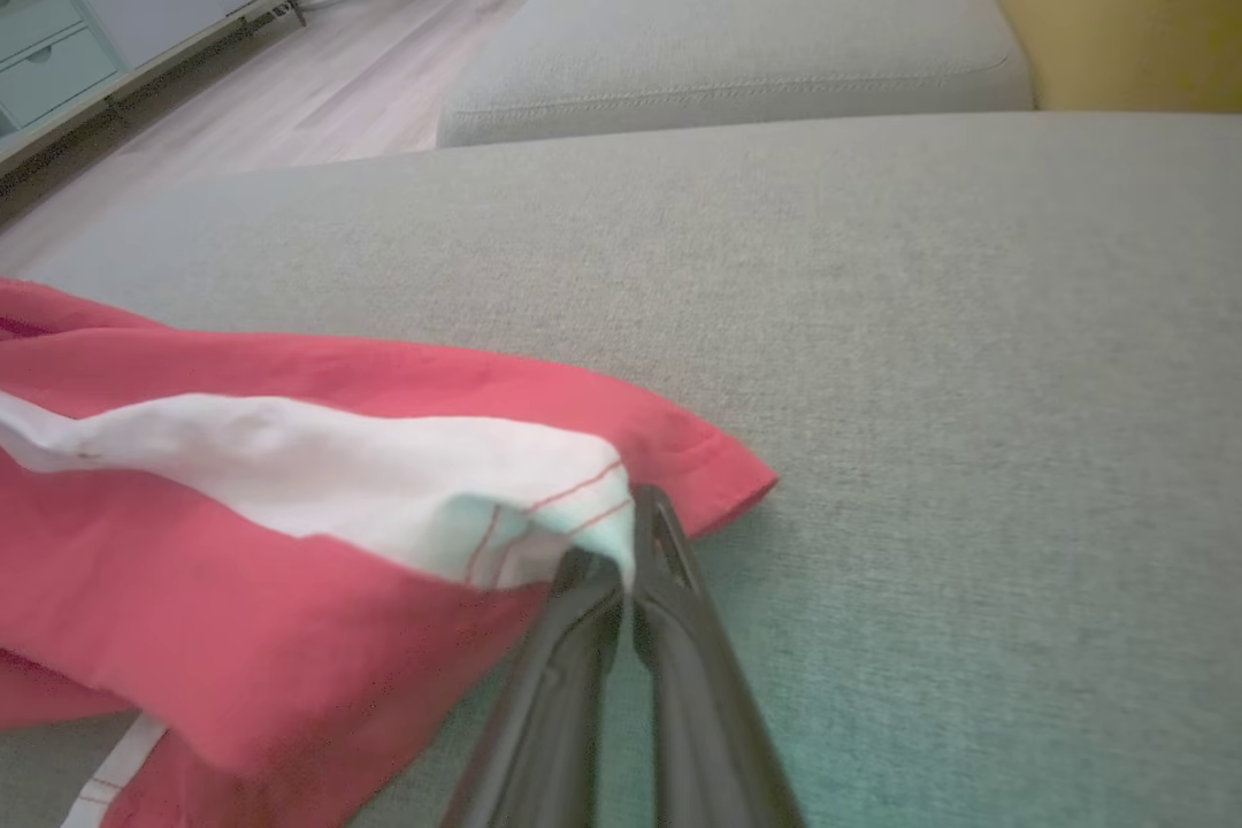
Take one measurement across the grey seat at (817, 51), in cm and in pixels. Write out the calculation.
Physical size ≈ 50.0 cm
Opposite edges: (465, 74), (1015, 39)
Size in pixels = √((1015 - 465)² + (74 - 39)²) = 551 px
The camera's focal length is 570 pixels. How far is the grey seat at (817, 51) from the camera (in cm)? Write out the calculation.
Distance = focal length × physical size / size in pixels = 570 × 50.0 / 551 = 51.7 cm
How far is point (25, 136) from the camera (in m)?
1.546
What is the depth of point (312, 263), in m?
0.297
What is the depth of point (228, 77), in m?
2.112
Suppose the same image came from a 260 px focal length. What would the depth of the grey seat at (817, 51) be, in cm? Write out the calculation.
Distance = focal length × physical size / size in pixels = 260 × 50.0 / 551 = 23.6 cm
